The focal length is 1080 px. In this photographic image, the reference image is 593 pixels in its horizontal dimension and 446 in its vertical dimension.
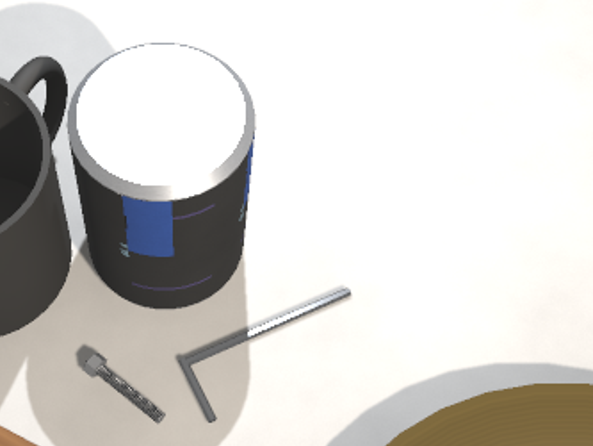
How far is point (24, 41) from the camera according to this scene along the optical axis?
564mm

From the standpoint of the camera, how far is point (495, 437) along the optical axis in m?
0.47

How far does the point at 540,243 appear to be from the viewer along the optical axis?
532 mm

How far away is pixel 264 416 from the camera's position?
47.8 centimetres

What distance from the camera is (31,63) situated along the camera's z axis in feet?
1.52

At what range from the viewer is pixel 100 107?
41.7cm

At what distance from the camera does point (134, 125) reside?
415 mm
